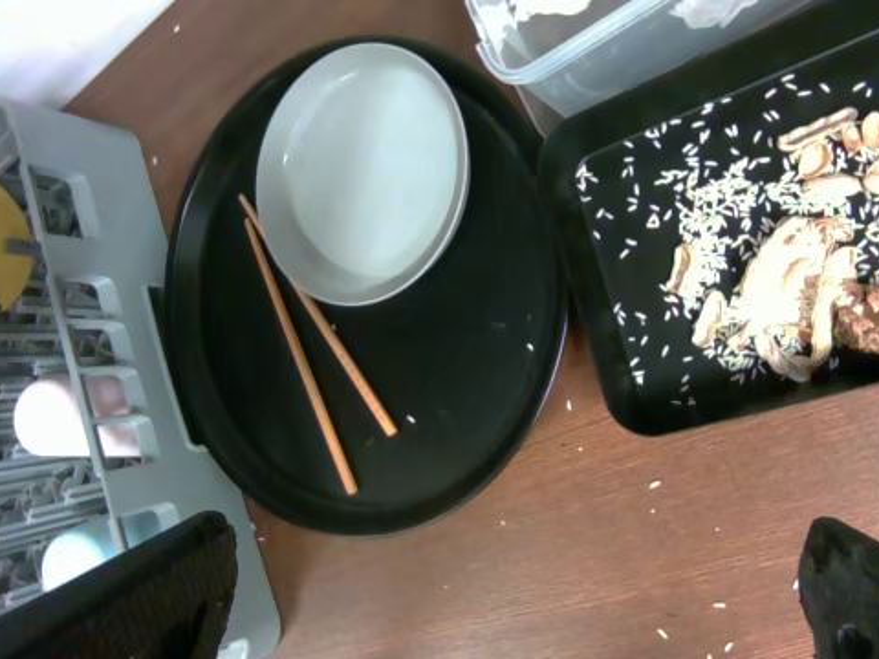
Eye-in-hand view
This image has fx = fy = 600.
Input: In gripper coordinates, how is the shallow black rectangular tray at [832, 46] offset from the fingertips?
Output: Right 17.1 centimeters / up 7.8 centimeters / forward 28.4 centimeters
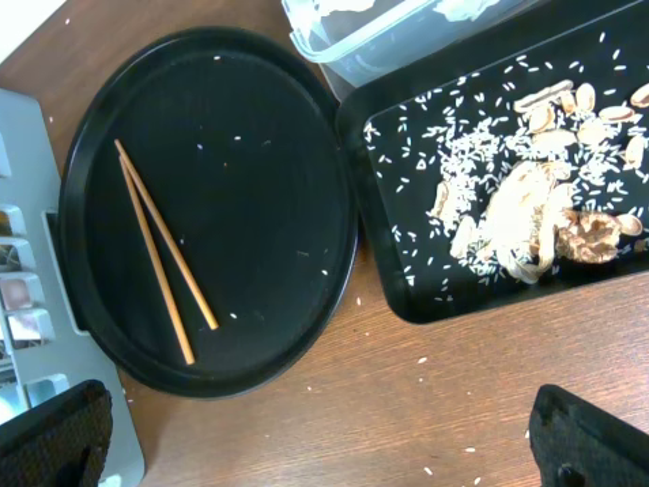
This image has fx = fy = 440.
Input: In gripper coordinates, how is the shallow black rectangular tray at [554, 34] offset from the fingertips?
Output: Right 17.0 centimeters / up 7.8 centimeters / forward 28.4 centimeters
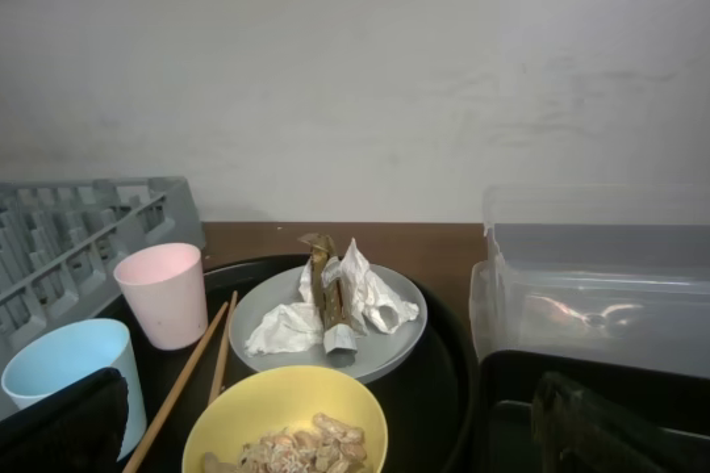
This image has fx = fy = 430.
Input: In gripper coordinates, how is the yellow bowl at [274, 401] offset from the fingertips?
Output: Left 3.9 centimeters / down 16.1 centimeters / forward 15.4 centimeters
